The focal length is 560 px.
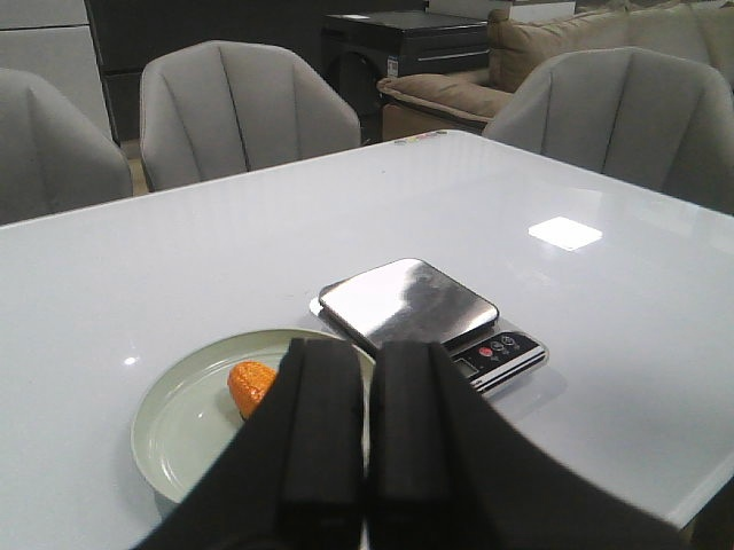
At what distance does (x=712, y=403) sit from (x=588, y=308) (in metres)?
0.153

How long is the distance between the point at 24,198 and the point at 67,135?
0.456 ft

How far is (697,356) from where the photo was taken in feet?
1.772

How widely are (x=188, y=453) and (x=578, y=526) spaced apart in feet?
1.336

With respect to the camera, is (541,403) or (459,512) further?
(541,403)

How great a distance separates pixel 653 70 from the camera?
113.0cm

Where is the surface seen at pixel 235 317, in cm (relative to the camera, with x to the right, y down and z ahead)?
(-13.9, 7.2, 59.1)

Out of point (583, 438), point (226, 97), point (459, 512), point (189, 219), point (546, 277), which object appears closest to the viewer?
point (459, 512)

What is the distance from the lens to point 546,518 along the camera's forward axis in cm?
6.3

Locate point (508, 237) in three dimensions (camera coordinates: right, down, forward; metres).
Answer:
(0.189, -0.016, 0.759)

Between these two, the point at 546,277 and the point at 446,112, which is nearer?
the point at 546,277

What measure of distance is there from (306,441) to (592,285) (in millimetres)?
629

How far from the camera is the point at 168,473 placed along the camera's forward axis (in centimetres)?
40.0

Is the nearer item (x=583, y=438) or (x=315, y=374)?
(x=315, y=374)

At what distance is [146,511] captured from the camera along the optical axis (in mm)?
385

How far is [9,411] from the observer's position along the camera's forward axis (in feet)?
1.543

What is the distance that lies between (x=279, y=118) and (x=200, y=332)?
0.795 m

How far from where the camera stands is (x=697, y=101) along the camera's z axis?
3.518 ft

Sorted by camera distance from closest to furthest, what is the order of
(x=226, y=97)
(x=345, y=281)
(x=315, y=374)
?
(x=315, y=374) → (x=345, y=281) → (x=226, y=97)

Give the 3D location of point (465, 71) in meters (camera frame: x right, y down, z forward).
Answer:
(0.384, -0.706, 2.237)

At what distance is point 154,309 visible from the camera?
0.604 meters

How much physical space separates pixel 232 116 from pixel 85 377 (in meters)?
0.839

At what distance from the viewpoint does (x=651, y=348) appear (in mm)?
550
